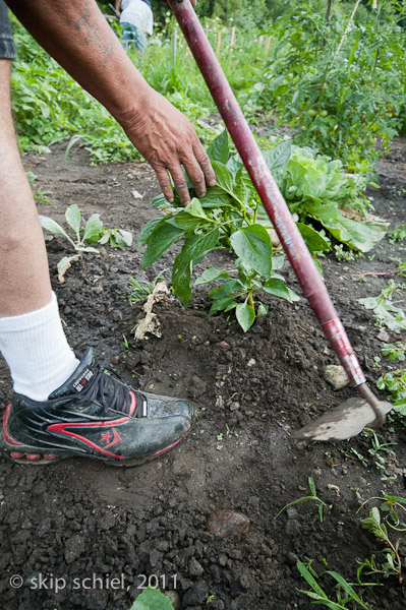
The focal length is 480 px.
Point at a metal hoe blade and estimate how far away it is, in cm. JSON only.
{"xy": [345, 421], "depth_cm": 66.1}
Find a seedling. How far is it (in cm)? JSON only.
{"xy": [84, 236], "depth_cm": 108.6}
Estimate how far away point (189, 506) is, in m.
0.674
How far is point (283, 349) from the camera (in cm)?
83.8
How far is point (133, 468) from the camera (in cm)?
72.9
